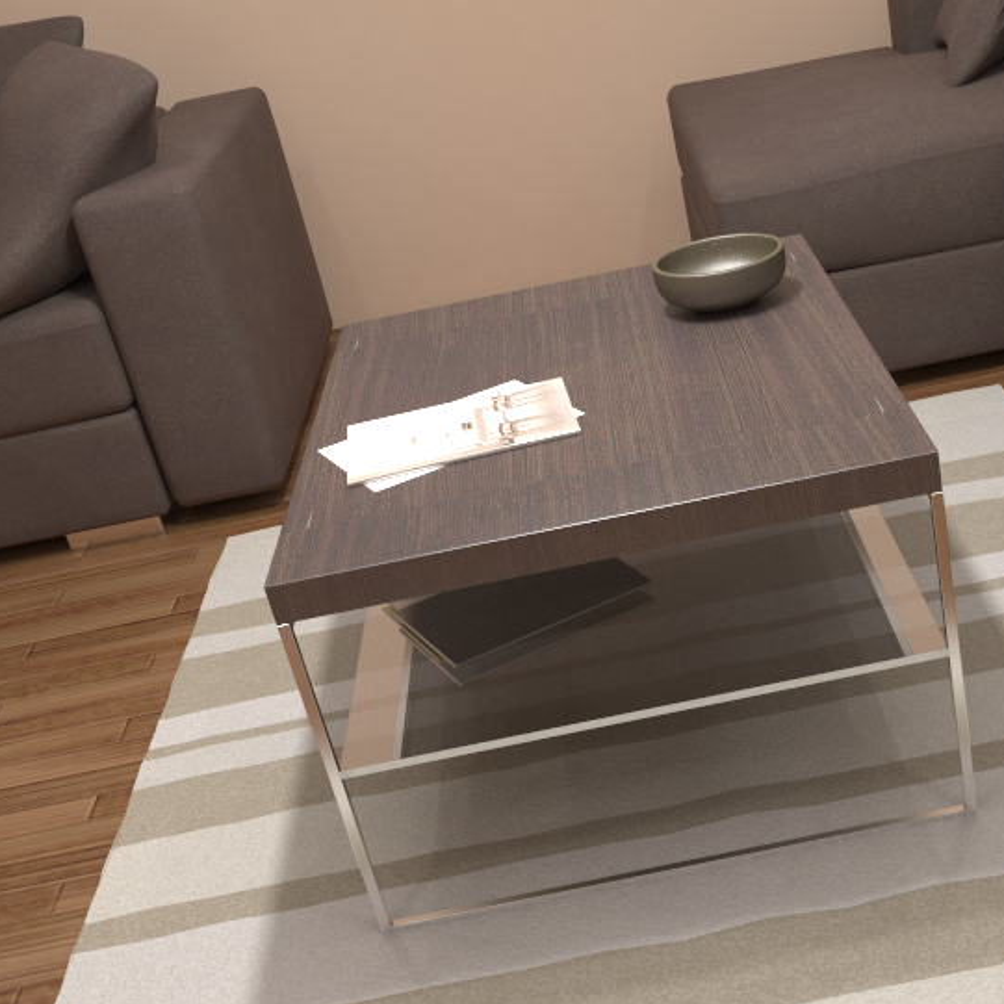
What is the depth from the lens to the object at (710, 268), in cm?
271.0
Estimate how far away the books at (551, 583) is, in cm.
258.6
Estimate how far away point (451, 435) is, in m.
2.410
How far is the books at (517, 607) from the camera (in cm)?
252.5
